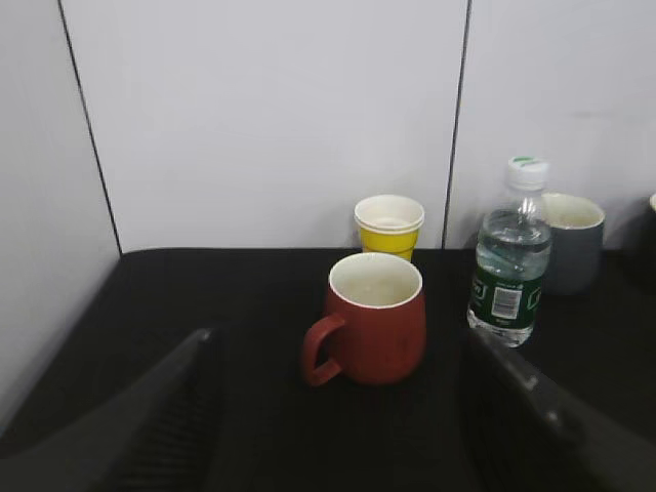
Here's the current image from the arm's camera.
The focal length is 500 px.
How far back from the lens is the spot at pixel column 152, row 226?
Close to 615mm.
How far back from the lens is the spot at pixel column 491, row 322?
Close to 447mm.
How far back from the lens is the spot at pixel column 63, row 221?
Close to 514mm.
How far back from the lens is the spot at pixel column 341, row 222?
Close to 601mm.
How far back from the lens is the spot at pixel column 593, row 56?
Close to 509mm.
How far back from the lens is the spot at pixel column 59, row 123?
Close to 510mm.
